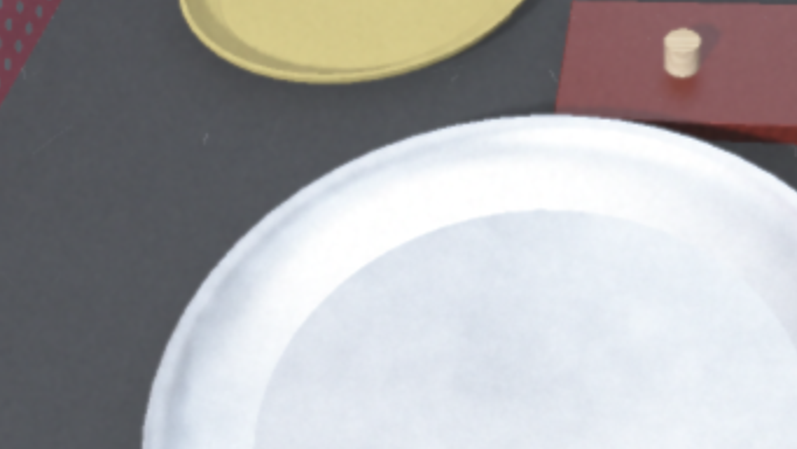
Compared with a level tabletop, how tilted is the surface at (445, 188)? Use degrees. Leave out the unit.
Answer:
22
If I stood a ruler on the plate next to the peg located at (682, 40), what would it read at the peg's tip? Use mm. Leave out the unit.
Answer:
12
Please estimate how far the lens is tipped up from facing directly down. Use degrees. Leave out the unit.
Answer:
43
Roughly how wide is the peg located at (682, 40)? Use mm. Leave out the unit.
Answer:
13
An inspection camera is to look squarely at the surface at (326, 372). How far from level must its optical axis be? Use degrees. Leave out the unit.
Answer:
90
